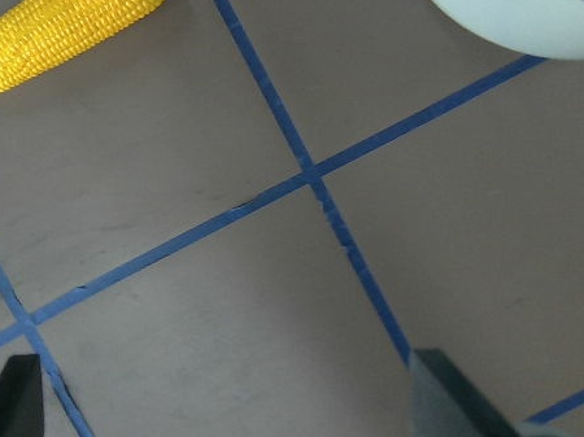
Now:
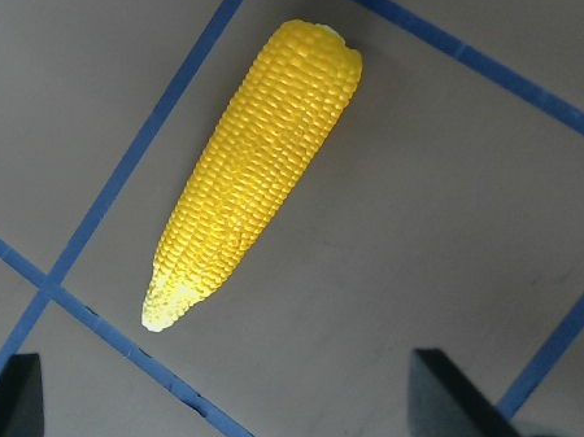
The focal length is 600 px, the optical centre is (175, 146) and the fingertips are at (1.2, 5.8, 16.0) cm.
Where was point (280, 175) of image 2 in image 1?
[72, 36]
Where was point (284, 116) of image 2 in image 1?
out of view
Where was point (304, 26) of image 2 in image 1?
out of view
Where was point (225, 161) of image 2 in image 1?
[39, 6]
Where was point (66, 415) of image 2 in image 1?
out of view
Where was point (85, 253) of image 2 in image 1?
out of view
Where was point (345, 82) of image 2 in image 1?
out of view
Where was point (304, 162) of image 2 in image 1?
[93, 38]
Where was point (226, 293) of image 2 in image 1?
out of view
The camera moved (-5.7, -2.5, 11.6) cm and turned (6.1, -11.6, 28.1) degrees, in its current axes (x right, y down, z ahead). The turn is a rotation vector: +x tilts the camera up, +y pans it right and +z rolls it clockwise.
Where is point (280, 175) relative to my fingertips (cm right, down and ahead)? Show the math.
Same point in image 1: (72, 36)
Lens distortion: small
Corrected for the turn = (72, 36) rotated by (-6.1, 11.6, -28.1) degrees = (167, 131)
Disparity in x = 167 - 280 = -113 px
Pixels from centre = 167 - 175 = -8 px
Depth = (focal length * move right - pixels from centre * move ahead) / disparity = (600 * (-5.7) - (-8) * 11.6) / (-113) = (-3420 - (-92.8)) / (-113) = -3327.2 / (-113) = 29.4 cm
Right of the camera = (x - centre x) * depth / focal length = (280 - 175) * 29.4 / 600 = 5.1 cm
Down from the camera = (y - centre y) * depth / focal length = (175 - 146) * 29.4 / 600 = 1.4 cm
Offset = (right, down, depth) - fingertips = (5.1, 1.4, 29.4) - (1.2, 5.8, 16.0) = (3.9, -4.4, 13.4) cm
Between the fingers? no
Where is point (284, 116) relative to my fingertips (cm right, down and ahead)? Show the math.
Same point in image 1: out of view, so can't triangulate
Depth ~ 28.9 cm
Right of the camera = (x - centre x) * depth / focal length = (284 - 175) * 28.9 / 600 = 5.3 cm
Down from the camera = (y - centre y) * depth / focal length = (116 - 146) * 28.9 / 600 = -1.4 cm
Offset = (right, down, depth) - fingertips = (5.3, -1.4, 28.9) - (1.2, 5.8, 16.0) = (4.1, -7.2, 12.9) cm
Between the fingers? no
